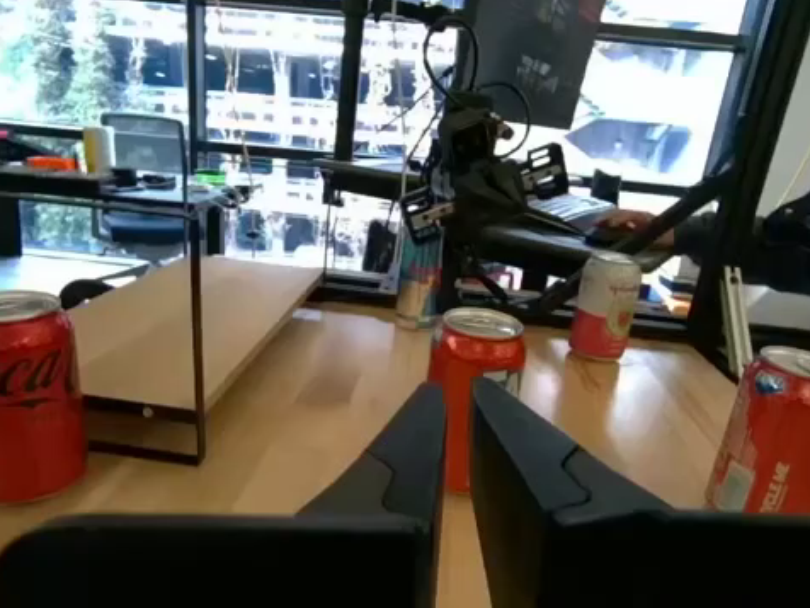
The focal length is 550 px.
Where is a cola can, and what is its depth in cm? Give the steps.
Position in the image: (604, 298)
Edges: (594, 357), (617, 254)
Apparent size = √((617 − 594)² + (357 − 254)²) = 106 px
Real size ≈ 12.2 cm
Depth = focal length × real size ÷ apparent size = 550 × 12.2 ÷ 106 = 63.3 cm
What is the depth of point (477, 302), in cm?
76.8
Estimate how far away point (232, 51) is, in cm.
298.4
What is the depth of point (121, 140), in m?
2.49
